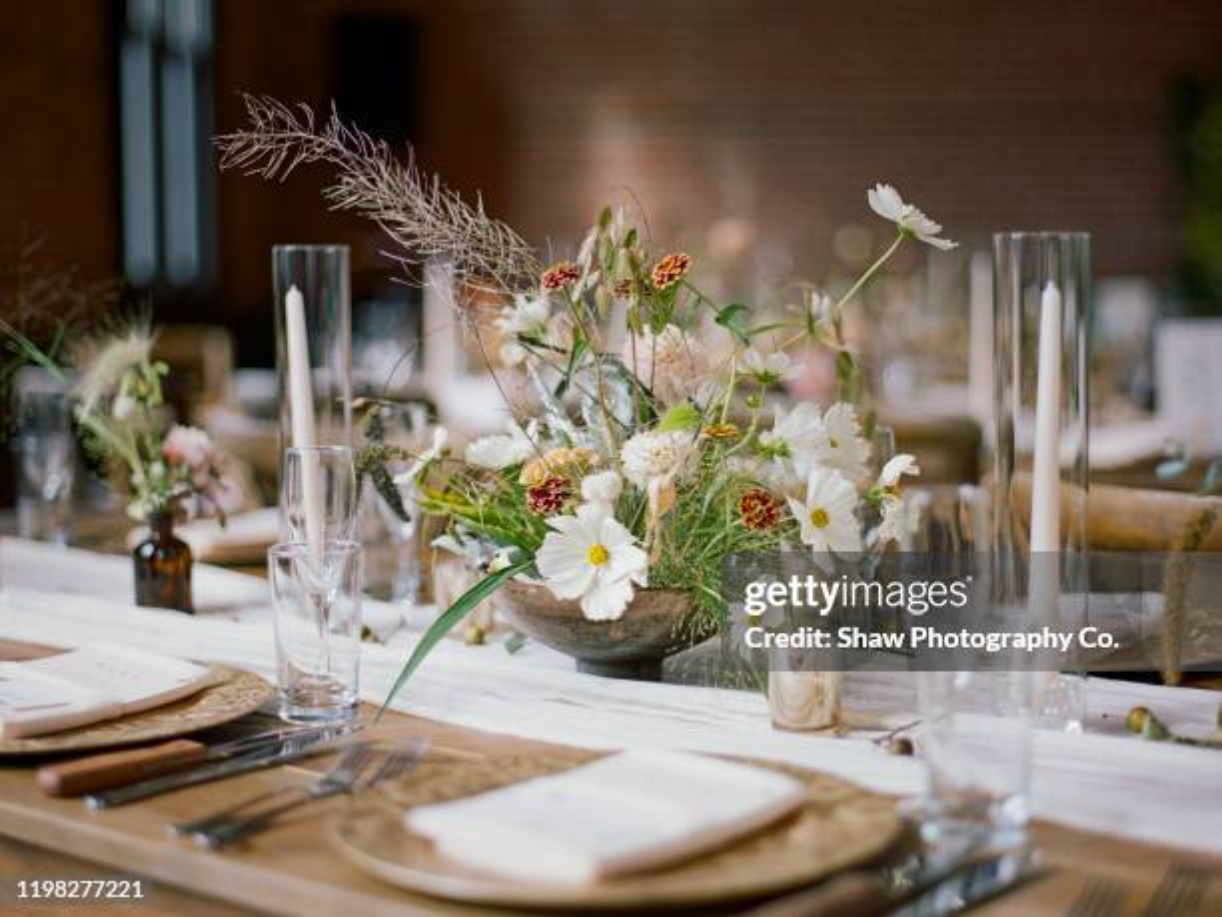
Input: is the folded white napkin at 610,816 more distant from the lens than point 1027,548
(Y/N)
Output: N
Input: When you look at this photo, can you tell me which of the two, the white taper candle at 1047,430 or point 997,710, is positioned farther away from the camera that took it?
Output: white taper candle at 1047,430
Input: Report the depth value at the tall glass cylinder vase at 1041,440. Use metres. Just the number.
Output: 1.75
Input: From the camera, how far is the white candle in glass holder at 302,410 in metres? Just the number.
Output: 2.00
Input: What distance is point 611,558 from the camera at in metres? Just the number.
Output: 1.76
Input: Please tell me the depth of point 823,612 as seen from the camera. Use metres. Just the number.
Output: 1.71
Input: Can you estimate how far the folded white napkin at 610,816 is from the white taper candle at 1047,430 in metres? Just the number.
Output: 0.46
Input: How far is it from the tall glass cylinder vase at 1041,440 over to point 1027,548 in metres? Just the number.
Output: 0.07
